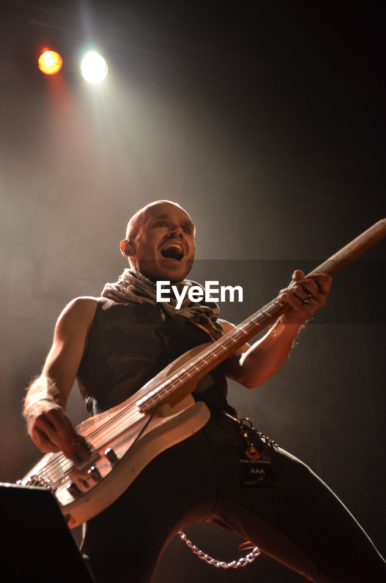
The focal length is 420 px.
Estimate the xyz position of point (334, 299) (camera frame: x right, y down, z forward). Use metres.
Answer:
(1.21, 0.06, 3.60)

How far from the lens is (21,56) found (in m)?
3.45

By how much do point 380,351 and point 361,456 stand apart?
33.1 inches

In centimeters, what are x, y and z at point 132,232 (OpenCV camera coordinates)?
(-36, -35, 247)

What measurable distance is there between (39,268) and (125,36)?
2.05 metres

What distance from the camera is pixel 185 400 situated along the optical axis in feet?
5.13

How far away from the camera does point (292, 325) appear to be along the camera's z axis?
1.92m

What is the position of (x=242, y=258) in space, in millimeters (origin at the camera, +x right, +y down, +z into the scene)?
(457, -298, 3873)

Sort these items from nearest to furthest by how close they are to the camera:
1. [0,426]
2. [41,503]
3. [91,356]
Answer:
[41,503]
[91,356]
[0,426]

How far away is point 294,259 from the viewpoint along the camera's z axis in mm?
3762

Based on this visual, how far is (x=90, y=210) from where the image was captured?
3904 mm

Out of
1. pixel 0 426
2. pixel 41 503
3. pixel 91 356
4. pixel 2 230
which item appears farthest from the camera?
pixel 2 230

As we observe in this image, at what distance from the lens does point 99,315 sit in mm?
1983

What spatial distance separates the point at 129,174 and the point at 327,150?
1.79 meters

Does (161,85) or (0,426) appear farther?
(161,85)

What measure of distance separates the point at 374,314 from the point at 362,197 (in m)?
1.05

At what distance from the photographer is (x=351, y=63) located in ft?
11.0

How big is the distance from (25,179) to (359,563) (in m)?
3.59

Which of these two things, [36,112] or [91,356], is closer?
[91,356]

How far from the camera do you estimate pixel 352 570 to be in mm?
1425

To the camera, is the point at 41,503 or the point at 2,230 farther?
the point at 2,230

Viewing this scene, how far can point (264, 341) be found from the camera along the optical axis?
200cm

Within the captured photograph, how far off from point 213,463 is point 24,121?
3.32 meters
